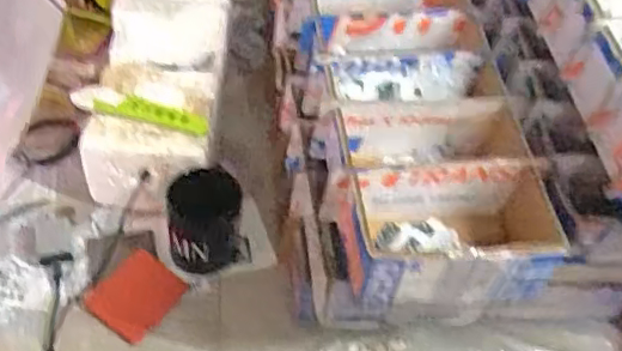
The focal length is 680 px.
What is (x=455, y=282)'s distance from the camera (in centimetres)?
55.4

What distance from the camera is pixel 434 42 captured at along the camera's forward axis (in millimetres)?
723

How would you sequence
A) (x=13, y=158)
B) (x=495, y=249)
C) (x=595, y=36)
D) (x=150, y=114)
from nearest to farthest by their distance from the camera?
(x=495, y=249) → (x=595, y=36) → (x=150, y=114) → (x=13, y=158)

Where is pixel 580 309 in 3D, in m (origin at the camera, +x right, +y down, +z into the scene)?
(0.283, 0.144, 0.765)

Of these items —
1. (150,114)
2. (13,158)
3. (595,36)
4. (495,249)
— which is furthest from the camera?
(13,158)

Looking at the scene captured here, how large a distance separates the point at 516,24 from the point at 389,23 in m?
0.12

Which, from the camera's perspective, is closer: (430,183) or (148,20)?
(430,183)

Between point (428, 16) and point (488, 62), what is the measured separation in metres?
0.08

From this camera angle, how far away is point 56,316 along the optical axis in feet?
2.31

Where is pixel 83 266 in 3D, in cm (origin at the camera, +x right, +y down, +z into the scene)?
(-26.2, 10.4, 74.9)

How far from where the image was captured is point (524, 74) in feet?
2.32

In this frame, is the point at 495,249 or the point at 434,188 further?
the point at 434,188

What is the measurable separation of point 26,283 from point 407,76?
1.514 feet

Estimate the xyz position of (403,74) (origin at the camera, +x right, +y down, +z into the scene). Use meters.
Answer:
(0.087, -0.096, 0.689)

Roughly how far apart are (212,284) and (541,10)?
0.43 m

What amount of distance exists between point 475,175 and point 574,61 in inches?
5.32

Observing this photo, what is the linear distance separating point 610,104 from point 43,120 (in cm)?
64.4

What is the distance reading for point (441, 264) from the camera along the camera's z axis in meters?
0.54

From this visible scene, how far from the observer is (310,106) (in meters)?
0.70

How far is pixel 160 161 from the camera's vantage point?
0.73 m

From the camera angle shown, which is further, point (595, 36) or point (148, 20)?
point (148, 20)

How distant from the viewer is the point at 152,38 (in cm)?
83.8

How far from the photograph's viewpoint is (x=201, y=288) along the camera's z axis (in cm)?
75.0
